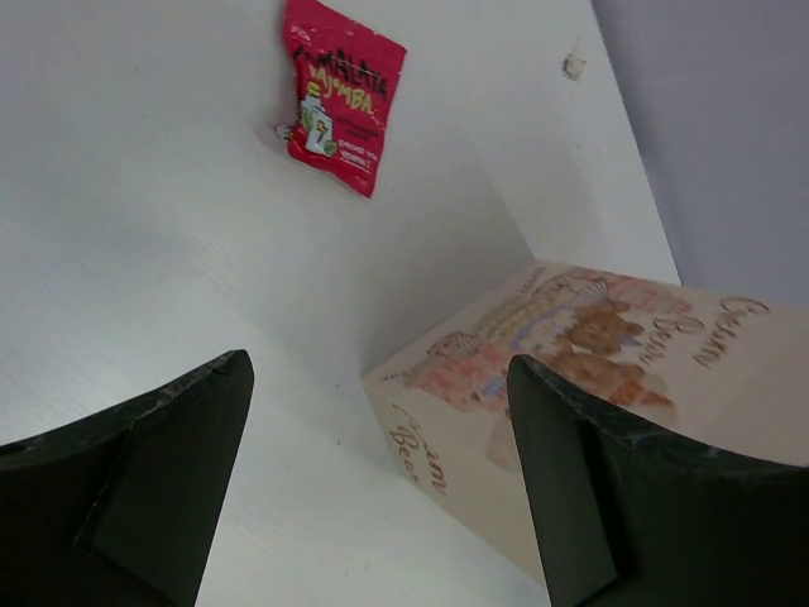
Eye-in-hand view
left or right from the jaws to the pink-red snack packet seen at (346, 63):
Left.
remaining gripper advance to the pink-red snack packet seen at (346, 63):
243 millimeters.
